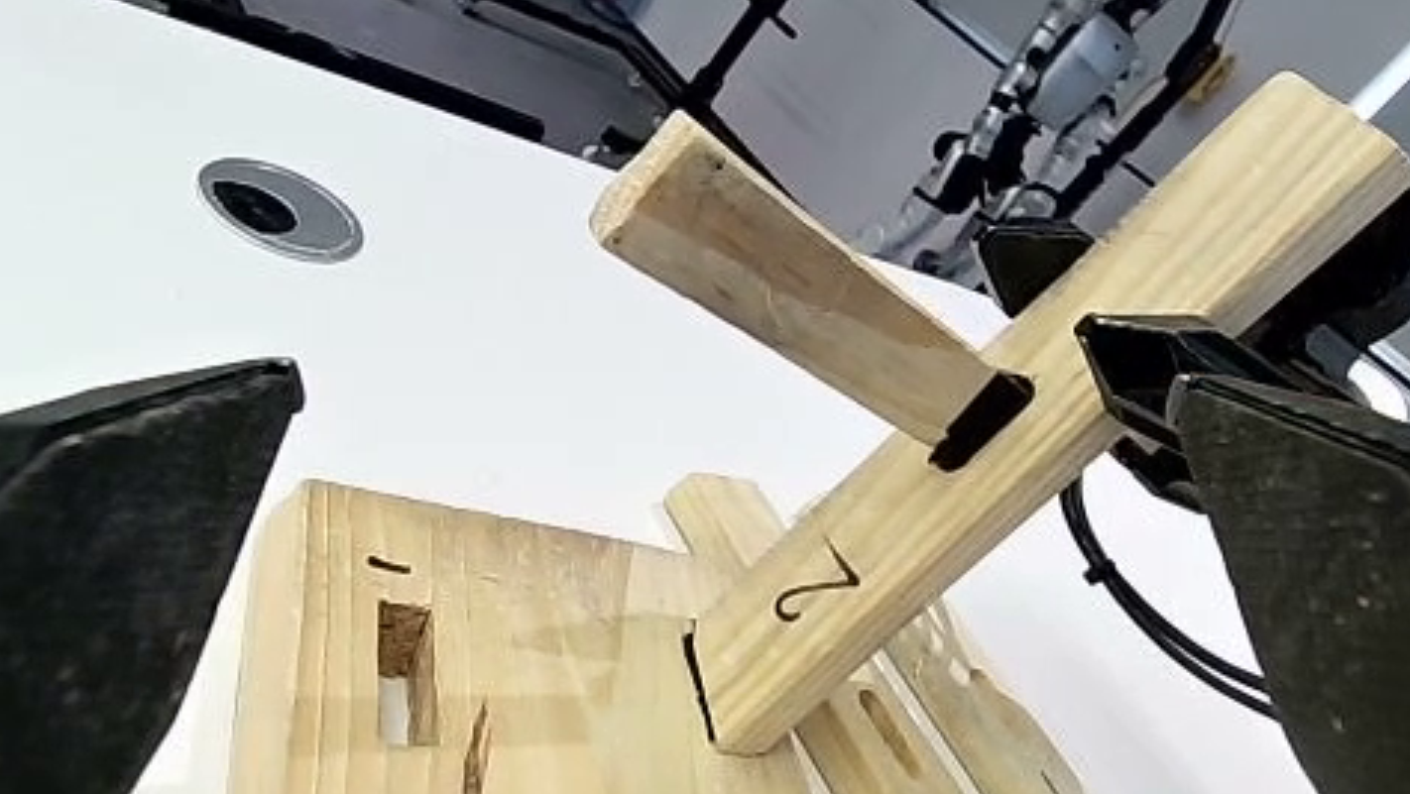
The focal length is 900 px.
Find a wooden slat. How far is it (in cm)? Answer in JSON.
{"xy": [721, 215], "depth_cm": 16.3}
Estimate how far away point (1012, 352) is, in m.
0.227
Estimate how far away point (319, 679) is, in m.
0.182
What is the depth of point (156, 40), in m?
0.370
